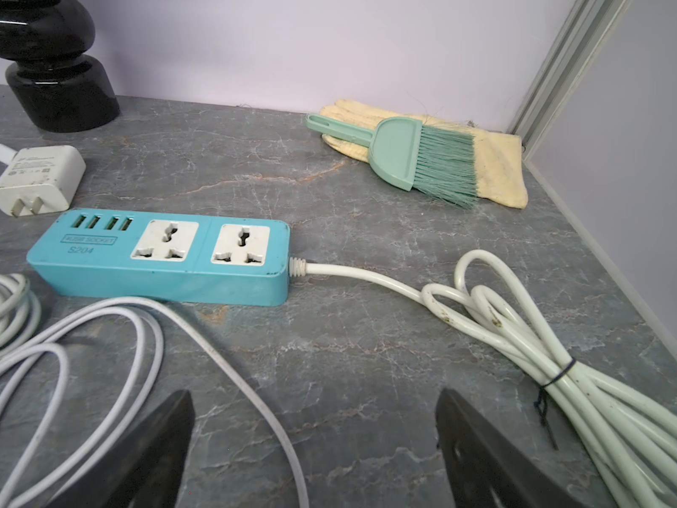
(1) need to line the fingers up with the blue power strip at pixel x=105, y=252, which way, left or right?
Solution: Left.
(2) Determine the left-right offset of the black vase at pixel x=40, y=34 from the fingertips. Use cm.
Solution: 26.0 cm left.
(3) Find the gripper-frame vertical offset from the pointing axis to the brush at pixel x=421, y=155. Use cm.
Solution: 3.5 cm up.
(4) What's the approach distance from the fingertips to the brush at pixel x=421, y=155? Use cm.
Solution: 25.5 cm.
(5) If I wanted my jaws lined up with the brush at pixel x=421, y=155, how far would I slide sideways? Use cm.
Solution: 11.8 cm right.
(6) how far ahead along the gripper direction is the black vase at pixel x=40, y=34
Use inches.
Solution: 10.4 in.
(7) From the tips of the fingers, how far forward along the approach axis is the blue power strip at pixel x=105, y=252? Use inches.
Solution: 3.8 in.
